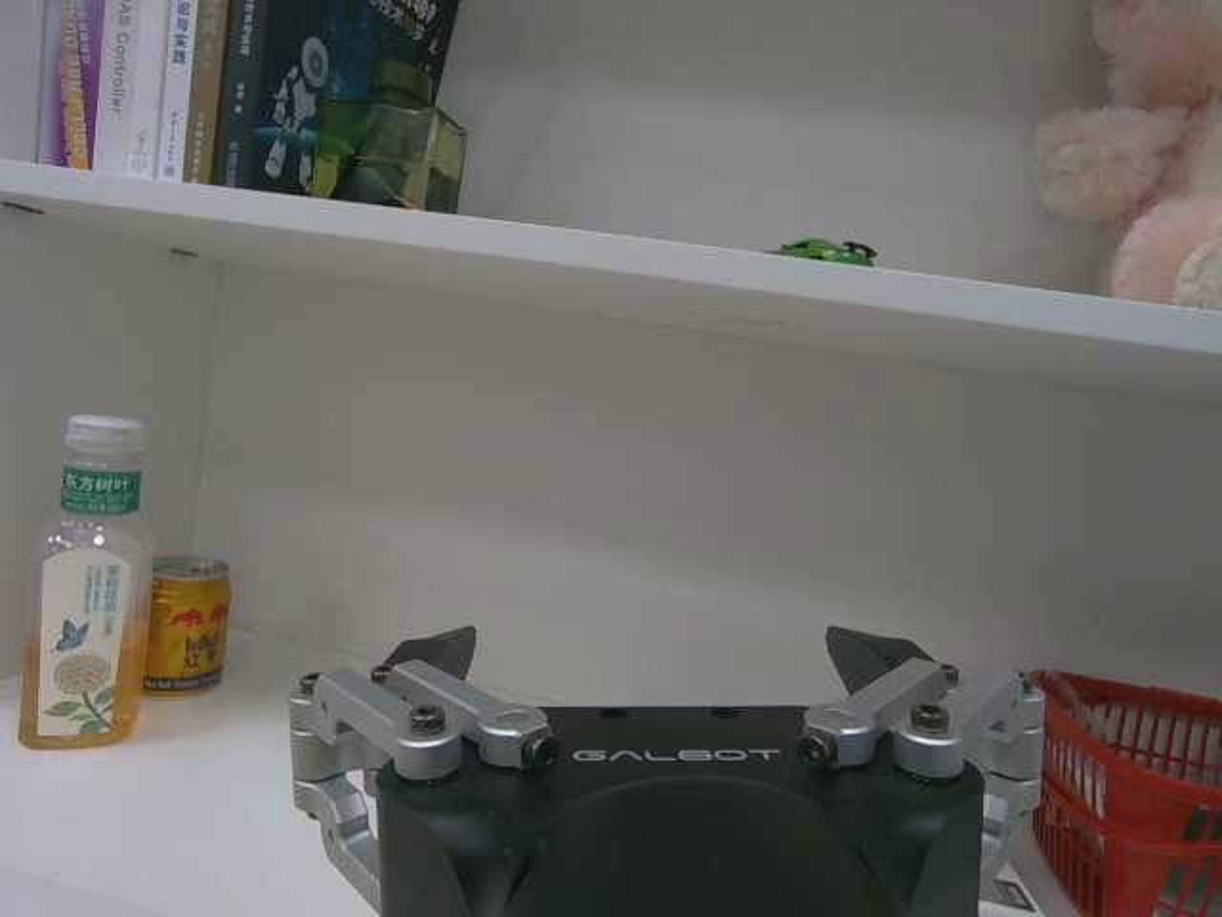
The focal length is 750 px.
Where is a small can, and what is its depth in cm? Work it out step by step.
Position in the image: (184, 623)
Endpoints: (182, 689), (194, 556)
Apparent size = √((194 - 182)² + (689 - 556)²) = 134 px
Physical size ≈ 9.8 cm
Depth = focal length · physical size / apparent size = 750 · 9.8 / 134 = 54.9 cm
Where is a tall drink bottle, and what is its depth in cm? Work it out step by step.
Position in the image: (83, 583)
Endpoints: (75, 747), (112, 416)
Apparent size = √((112 - 75)² + (747 - 416)²) = 333 px
Physical size ≈ 20.4 cm
Depth = focal length · physical size / apparent size = 750 · 20.4 / 333 = 45.9 cm
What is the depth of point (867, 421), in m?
0.574
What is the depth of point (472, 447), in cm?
63.4
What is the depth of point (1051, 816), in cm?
49.0
